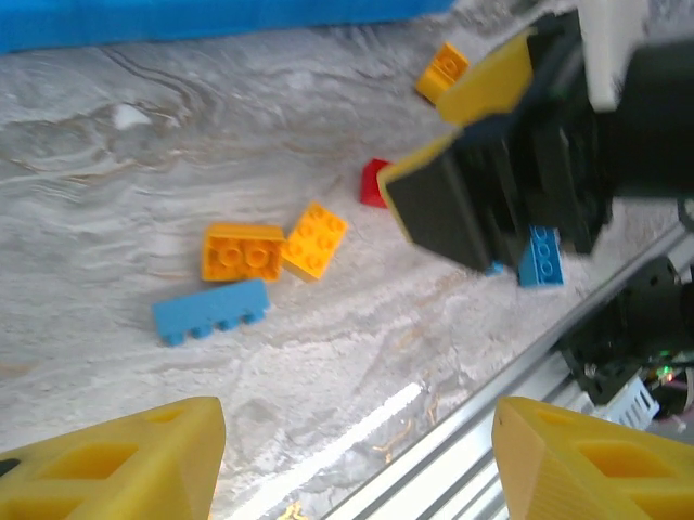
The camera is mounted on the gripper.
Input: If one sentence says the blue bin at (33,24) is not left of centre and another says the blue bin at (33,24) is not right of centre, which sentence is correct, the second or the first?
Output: the second
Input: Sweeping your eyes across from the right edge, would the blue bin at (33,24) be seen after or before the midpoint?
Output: after
